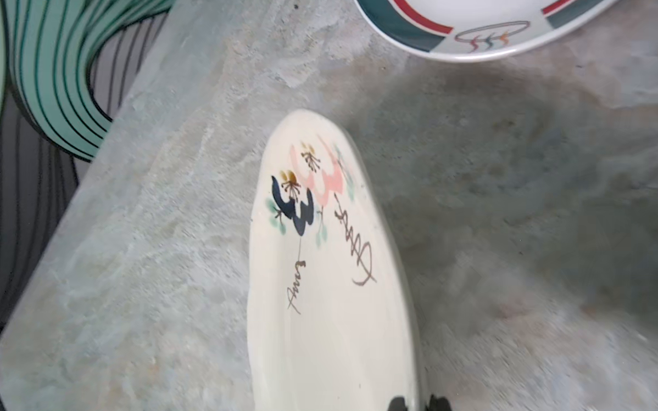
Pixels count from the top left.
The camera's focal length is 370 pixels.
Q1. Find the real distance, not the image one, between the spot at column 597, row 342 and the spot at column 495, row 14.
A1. Approx. 17.2cm.

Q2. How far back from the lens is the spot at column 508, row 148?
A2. Approx. 18.3cm.

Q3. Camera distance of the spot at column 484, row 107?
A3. Approx. 19.5cm.

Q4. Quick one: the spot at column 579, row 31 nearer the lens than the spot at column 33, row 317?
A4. Yes.

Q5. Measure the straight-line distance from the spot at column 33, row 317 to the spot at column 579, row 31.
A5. Approx. 50.0cm.

